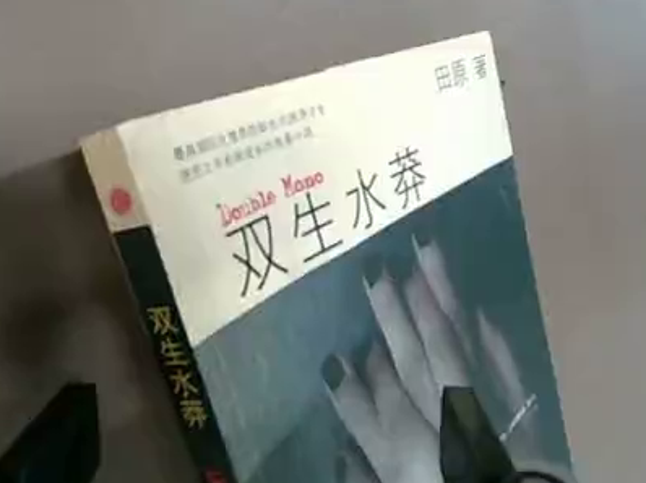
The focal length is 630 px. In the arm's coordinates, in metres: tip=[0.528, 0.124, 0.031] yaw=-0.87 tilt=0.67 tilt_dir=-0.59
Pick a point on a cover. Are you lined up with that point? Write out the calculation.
Cover: at (336, 237)
Where the gripper would land, going straight down: (273, 399)
Offset right in the image ≈ 0.024 m
Offset up in the image ≈ 0.040 m
Image right, in the arm's axes = (cos(yaw), sin(yaw)) = (cos(-0.87), sin(-0.87)) = (0.645, -0.764)
Image up, in the arm's axes = (-sin(yaw), cos(yaw)) = (0.764, 0.645)
Move = offset right * image right + offset up * image up = 0.024 * (0.645, -0.764) + 0.040 * (0.764, 0.645) = (0.046, 0.007) m
Goal = tip + move = (0.528, 0.124) + (0.046, 0.007) = (0.574, 0.131) m
Length of the move = sqrt(0.046^2 + 0.007^2) = 0.047 m
Lined up (within 0.02 m)? 0.047 >= 0.02, so no
